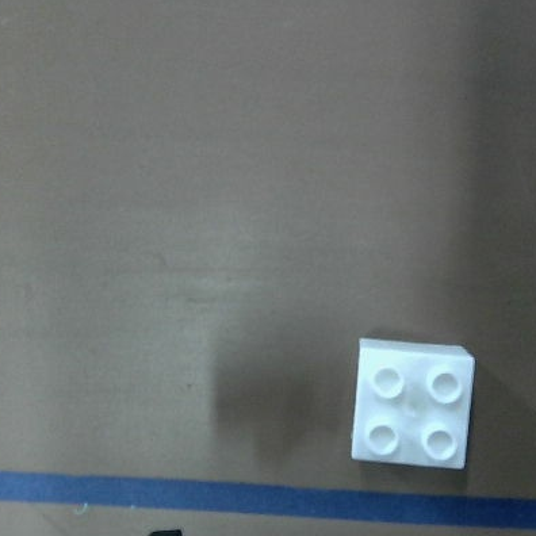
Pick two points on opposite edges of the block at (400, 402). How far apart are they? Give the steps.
Physical size ≈ 3.2 cm
Edges: (356, 398), (468, 408)
Apparent size = √((468 - 356)² + (408 - 398)²) = 112 px
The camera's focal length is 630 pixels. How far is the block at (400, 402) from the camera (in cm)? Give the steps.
Distance = focal length · physical size / apparent size = 630 · 3.2 / 112 = 18.0 cm
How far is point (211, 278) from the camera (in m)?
0.19
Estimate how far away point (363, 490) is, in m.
0.20
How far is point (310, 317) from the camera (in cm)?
19.4
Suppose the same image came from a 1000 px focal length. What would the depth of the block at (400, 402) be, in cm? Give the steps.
Distance = focal length · physical size / apparent size = 1000 · 3.2 / 112 = 28.6 cm
